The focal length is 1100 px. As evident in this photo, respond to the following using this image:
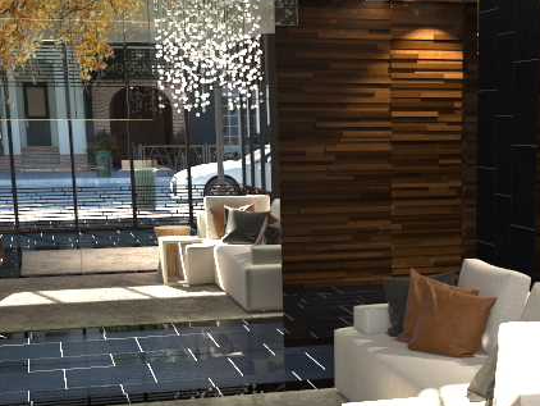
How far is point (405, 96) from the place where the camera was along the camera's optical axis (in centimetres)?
1131

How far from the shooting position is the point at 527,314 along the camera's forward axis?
5329 mm

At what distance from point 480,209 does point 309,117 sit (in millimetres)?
3125

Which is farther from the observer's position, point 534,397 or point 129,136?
point 129,136

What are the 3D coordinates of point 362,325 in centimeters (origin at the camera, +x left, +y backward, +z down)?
(-54, -643, 72)

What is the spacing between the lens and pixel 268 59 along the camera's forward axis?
804 centimetres

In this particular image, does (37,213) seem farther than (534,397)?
Yes

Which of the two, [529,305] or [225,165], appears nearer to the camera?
[529,305]

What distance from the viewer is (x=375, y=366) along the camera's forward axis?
5827 millimetres

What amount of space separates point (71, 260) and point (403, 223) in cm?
446

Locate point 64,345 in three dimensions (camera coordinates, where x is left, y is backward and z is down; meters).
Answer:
(1.43, -7.89, 1.00)

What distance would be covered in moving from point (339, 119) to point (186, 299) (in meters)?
3.73

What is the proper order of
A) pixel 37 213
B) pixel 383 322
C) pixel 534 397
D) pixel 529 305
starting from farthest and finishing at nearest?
1. pixel 37 213
2. pixel 383 322
3. pixel 529 305
4. pixel 534 397

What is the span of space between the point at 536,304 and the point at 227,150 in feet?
10.7

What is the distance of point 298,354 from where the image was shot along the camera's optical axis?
797cm

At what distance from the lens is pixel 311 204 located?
36.7 feet

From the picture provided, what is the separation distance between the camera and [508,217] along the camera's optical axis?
783cm

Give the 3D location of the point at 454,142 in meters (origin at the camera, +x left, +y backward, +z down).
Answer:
(-1.90, -11.44, -0.61)

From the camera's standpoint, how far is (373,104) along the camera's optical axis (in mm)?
11247

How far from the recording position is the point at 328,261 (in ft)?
36.9

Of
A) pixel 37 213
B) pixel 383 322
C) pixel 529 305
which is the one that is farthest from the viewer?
pixel 37 213

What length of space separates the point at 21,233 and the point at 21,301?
0.46 m

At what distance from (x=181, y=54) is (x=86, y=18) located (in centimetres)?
114
